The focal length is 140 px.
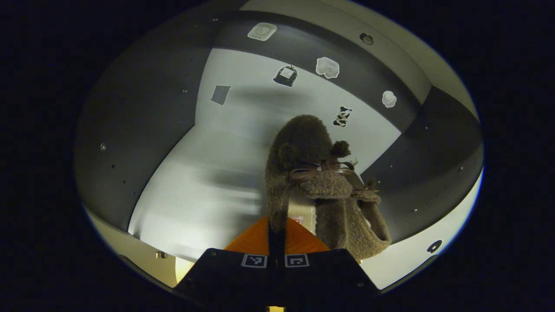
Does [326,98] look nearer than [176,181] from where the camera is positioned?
No

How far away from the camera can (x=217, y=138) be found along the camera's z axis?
266mm

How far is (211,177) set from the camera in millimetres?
204

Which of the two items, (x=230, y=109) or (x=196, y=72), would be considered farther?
(x=230, y=109)

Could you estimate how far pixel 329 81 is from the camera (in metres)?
0.207

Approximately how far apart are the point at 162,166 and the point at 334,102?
33.7 centimetres

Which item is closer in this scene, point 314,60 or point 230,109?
point 314,60

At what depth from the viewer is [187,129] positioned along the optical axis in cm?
23.7

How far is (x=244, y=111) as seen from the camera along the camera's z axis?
25.4 centimetres

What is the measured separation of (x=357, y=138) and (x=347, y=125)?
0.054 m

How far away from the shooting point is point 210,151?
0.238 meters

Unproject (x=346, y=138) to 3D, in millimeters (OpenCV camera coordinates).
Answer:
(165, -51, 302)

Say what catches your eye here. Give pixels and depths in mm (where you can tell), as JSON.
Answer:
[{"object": "brown fuzzy shoe", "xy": [299, 143]}, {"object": "pale cabinet floor", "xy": [199, 190], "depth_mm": 178}]

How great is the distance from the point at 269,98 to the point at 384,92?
254 mm

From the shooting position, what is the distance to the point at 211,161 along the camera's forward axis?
0.223 m

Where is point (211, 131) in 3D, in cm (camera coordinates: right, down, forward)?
(-14.4, -6.5, 27.3)

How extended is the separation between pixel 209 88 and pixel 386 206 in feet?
1.681

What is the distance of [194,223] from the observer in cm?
13.9
